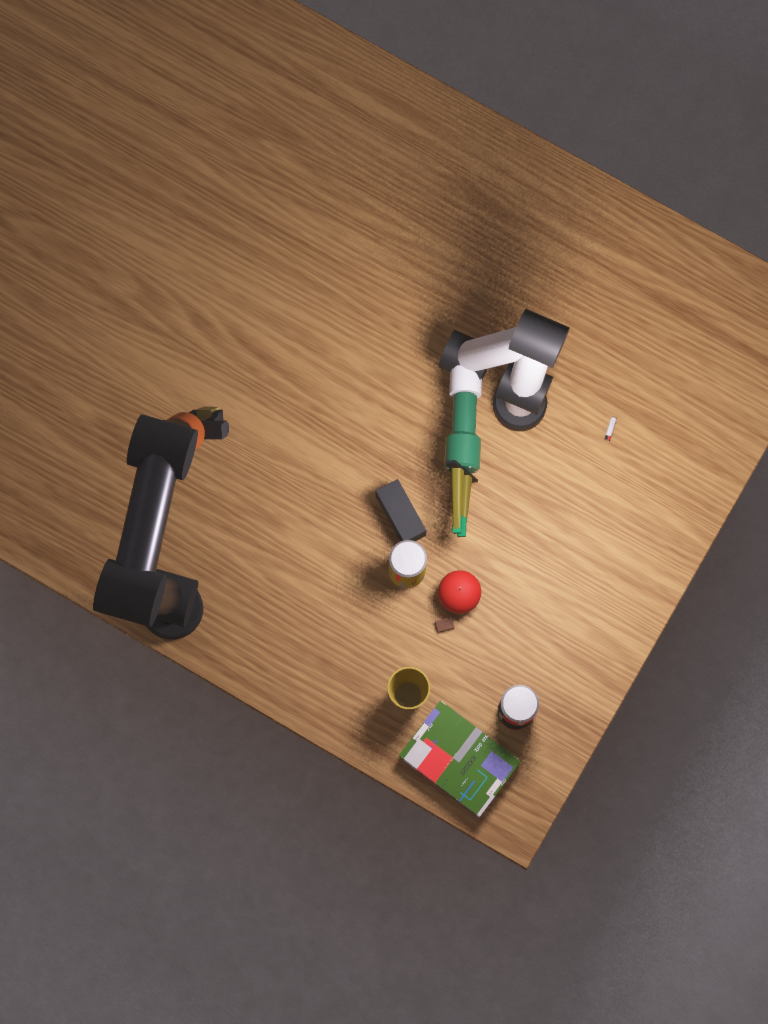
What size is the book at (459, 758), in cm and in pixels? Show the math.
True span ~ 17.6 cm
Endpoints: (419, 728), (499, 789)
Apparent span = sqrt((499 - 419)**2 + (789 - 728)**2) = 101 px
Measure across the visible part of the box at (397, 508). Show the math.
True span ~ 11.3 cm
Endpoints: (385, 485), (415, 540)
Apparent span = sqrt((415 - 385)**2 + (540 - 485)**2) = 63 px
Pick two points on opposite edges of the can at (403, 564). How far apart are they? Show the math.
True span ~ 6.3 cm
Endpoints: (389, 564), (425, 564)
Apparent span = 425 - 389 = 36 px
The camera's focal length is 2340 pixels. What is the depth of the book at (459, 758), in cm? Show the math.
Distance = focal length * true span / apparent span = 2340 * 17.6 / 101 = 407.8 cm
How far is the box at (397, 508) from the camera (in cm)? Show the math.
Distance = focal length * true span / apparent span = 2340 * 11.3 / 63 = 419.7 cm
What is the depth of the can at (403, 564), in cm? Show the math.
Distance = focal length * true span / apparent span = 2340 * 6.3 / 36 = 409.5 cm
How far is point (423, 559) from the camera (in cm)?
406.3
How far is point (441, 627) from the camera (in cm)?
415.2
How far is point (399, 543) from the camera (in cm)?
407.0
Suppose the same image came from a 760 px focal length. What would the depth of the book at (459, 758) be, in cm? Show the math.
Distance = focal length * true span / apparent span = 760 * 17.6 / 101 = 132.4 cm
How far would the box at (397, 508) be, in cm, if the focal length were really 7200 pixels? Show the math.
Distance = focal length * true span / apparent span = 7200 * 11.3 / 63 = 1291.4 cm
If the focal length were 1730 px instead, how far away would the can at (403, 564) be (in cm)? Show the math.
Distance = focal length * true span / apparent span = 1730 * 6.3 / 36 = 302.8 cm
